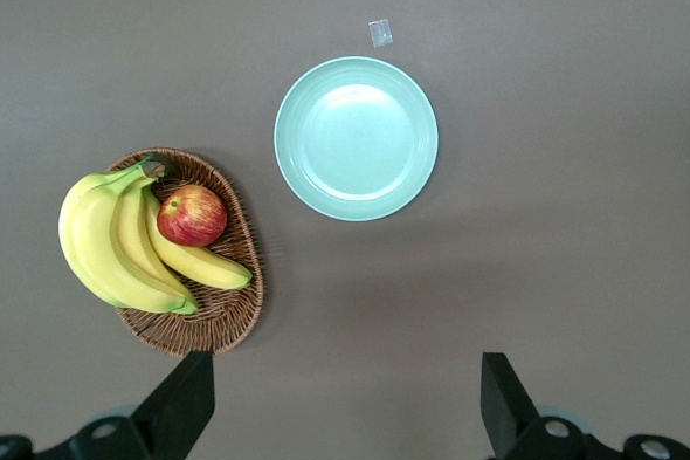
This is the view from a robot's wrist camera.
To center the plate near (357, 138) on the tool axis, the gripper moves 1.6 cm to the left and 9.0 cm up.
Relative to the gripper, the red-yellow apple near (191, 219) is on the left.
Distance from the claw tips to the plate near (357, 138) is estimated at 41.7 cm.
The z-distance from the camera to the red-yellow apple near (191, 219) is 51.7 cm.
